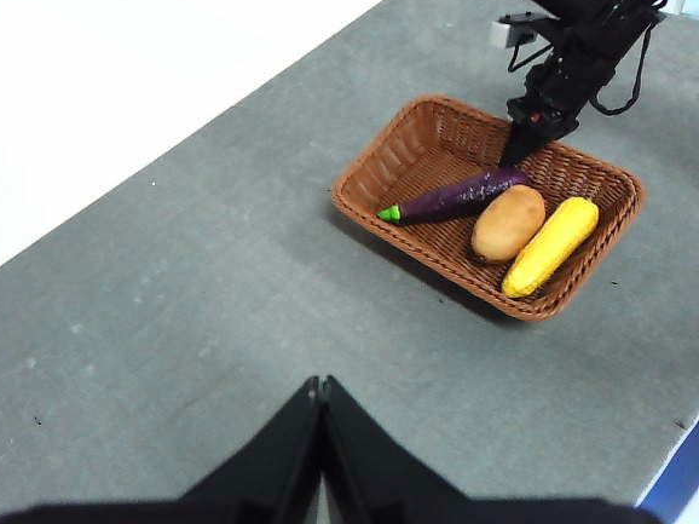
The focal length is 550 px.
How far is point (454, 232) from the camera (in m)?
0.644
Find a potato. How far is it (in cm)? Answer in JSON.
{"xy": [509, 222], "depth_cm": 57.6}
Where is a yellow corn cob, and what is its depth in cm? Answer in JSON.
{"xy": [571, 224], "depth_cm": 56.3}
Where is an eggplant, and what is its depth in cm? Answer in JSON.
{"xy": [463, 197], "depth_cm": 62.5}
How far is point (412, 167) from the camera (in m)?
0.725
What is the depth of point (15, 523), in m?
0.054
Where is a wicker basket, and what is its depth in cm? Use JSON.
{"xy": [439, 142], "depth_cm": 73.0}
